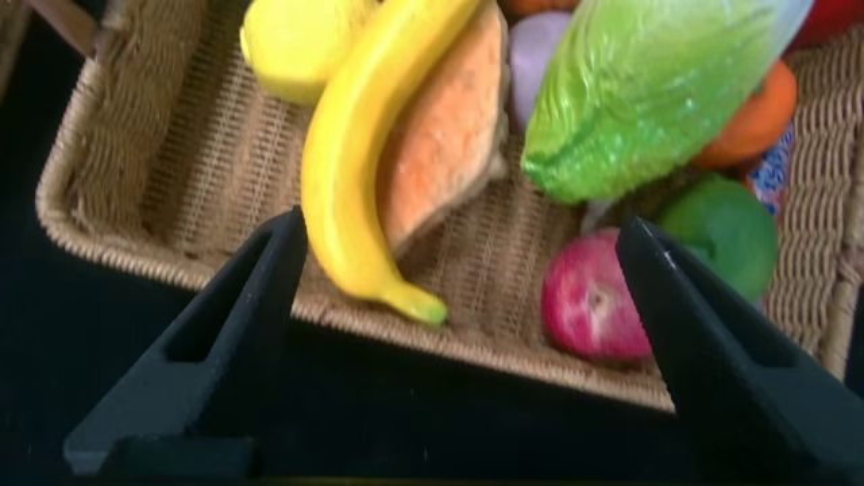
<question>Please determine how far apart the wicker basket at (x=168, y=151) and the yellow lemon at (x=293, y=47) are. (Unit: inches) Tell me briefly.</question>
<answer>That's roughly 4.1 inches.</answer>
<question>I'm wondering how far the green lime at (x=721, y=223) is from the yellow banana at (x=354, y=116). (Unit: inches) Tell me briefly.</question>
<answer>Roughly 7.6 inches.</answer>
